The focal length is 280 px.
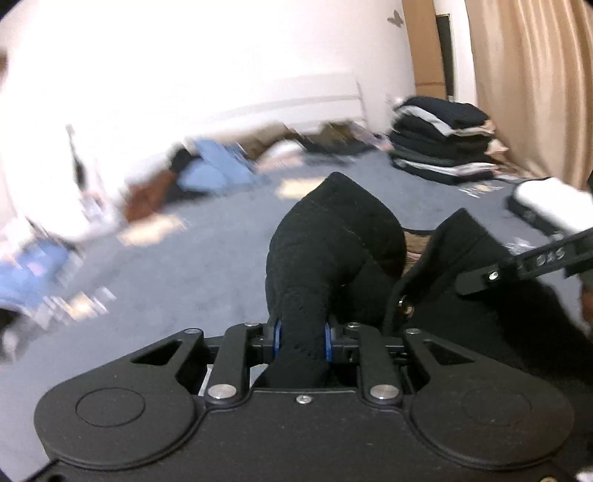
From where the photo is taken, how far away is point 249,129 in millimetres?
1582

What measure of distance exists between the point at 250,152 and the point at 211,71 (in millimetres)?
661

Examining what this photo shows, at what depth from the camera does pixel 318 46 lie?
4.991 feet

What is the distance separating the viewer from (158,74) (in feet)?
4.309

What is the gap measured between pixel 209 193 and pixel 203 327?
2.383ft

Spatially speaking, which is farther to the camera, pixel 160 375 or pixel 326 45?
pixel 326 45

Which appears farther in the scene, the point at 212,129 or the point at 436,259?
the point at 212,129

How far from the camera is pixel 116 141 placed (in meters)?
1.388

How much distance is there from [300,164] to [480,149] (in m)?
0.797

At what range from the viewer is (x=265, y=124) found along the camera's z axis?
1600 millimetres

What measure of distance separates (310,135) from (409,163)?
80.7 cm

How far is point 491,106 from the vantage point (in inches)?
50.47

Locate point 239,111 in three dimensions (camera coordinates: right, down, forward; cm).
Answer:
(-40.2, -82.1, 153.6)

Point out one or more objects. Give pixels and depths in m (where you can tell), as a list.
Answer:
- black quilted jacket (334,241)
- grey quilted bed cover (185,267): 0.540 m

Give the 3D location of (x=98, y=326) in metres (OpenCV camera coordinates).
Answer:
(-0.374, 0.147, 0.384)

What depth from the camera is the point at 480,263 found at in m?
0.208

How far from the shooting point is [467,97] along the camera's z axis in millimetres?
1464

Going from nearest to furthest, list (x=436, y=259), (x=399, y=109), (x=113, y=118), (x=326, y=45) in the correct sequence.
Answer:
(x=436, y=259) → (x=399, y=109) → (x=113, y=118) → (x=326, y=45)
